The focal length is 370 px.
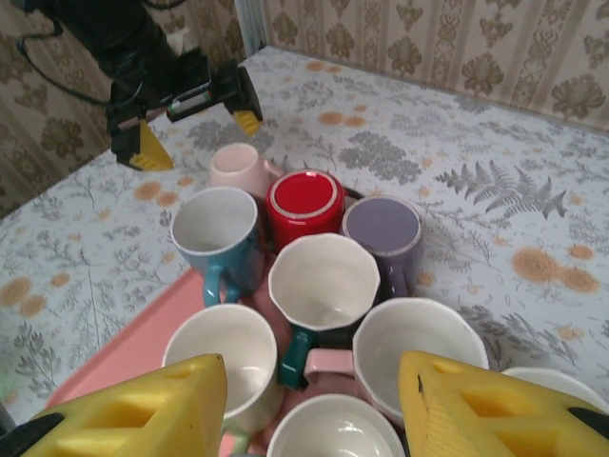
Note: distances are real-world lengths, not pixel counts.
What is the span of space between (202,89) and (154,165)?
0.115m

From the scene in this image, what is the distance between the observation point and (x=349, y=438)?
9.42 inches

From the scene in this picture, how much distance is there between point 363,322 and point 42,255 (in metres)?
0.445

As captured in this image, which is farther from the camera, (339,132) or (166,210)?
(339,132)

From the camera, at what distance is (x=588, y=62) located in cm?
51.0

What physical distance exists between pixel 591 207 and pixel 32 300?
0.675 m

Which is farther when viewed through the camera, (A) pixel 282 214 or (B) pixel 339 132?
(B) pixel 339 132

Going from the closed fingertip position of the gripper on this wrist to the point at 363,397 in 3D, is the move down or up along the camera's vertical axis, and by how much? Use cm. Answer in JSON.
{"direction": "down", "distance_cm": 7.6}

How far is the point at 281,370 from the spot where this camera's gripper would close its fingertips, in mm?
175

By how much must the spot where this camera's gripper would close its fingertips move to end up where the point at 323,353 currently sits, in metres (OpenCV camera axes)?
(0.010, 0.051, 0.162)

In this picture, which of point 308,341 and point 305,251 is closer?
point 308,341

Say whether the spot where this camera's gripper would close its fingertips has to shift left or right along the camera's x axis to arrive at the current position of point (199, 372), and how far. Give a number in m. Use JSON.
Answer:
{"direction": "left", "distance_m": 0.024}

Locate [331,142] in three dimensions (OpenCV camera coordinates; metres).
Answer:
(0.037, -0.131, 0.568)

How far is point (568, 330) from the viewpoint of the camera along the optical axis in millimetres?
351

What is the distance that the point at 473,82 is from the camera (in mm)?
626

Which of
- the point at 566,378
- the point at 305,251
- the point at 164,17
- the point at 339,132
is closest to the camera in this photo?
the point at 566,378

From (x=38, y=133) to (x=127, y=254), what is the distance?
0.991 ft

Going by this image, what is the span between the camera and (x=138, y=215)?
0.507 metres

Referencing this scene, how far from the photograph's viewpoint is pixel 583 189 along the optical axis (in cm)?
45.9

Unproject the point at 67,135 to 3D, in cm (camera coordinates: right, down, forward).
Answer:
(-40.8, -15.7, 62.4)

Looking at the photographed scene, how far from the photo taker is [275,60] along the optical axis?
2.478ft

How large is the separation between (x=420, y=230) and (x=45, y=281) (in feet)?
1.452

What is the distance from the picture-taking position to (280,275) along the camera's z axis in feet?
0.967

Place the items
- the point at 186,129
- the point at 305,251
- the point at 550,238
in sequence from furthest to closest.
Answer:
the point at 186,129 → the point at 550,238 → the point at 305,251

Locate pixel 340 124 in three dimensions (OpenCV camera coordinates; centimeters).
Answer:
(5.3, -16.6, 59.4)

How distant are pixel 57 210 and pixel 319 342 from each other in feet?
1.524

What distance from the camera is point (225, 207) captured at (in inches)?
14.72
